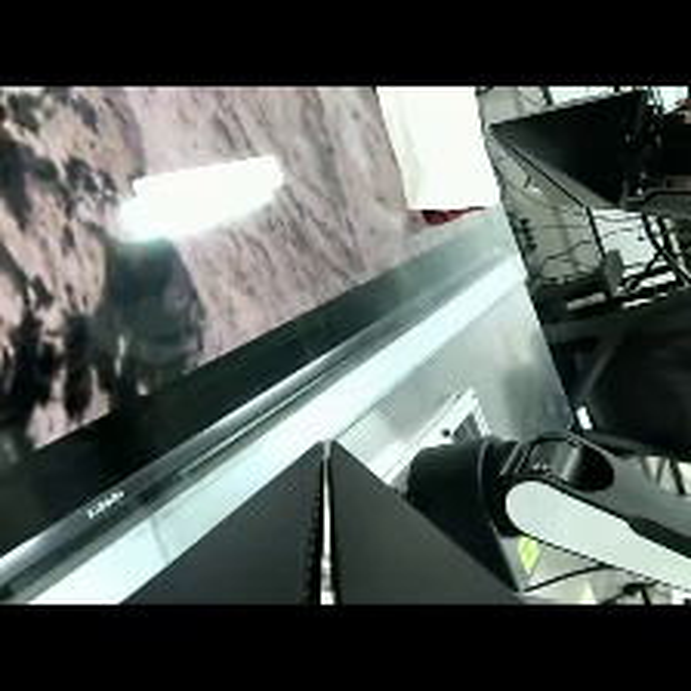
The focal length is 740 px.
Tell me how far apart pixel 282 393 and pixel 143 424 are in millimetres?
150

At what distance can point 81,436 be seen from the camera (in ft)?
1.432

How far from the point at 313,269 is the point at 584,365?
4.156ft

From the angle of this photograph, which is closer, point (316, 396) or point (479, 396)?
point (316, 396)

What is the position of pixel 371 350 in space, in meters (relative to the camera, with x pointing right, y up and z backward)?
(0.048, 0.007, -0.721)

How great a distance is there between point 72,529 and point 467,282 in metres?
0.647

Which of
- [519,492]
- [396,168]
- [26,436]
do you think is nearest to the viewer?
[26,436]

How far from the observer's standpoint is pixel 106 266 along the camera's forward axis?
18.72 inches

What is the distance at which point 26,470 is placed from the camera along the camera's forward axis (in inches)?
15.91

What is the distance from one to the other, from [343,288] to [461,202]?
223mm

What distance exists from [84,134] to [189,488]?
0.242 metres

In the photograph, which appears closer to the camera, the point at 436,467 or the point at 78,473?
the point at 78,473

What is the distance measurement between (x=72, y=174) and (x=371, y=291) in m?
0.357

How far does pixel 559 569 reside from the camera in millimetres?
944

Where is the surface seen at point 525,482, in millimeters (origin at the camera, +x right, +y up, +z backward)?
(164, -101, -595)

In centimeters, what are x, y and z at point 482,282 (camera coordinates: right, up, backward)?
(20.9, 9.8, -96.4)

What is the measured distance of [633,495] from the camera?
58.4 cm

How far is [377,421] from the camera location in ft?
2.262

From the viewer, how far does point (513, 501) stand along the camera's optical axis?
1.992ft

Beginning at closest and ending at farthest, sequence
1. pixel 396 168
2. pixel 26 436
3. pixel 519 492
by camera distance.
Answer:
pixel 26 436
pixel 519 492
pixel 396 168

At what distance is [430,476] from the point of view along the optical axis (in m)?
0.652

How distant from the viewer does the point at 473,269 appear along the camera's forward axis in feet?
3.193

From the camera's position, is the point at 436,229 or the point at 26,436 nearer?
the point at 26,436
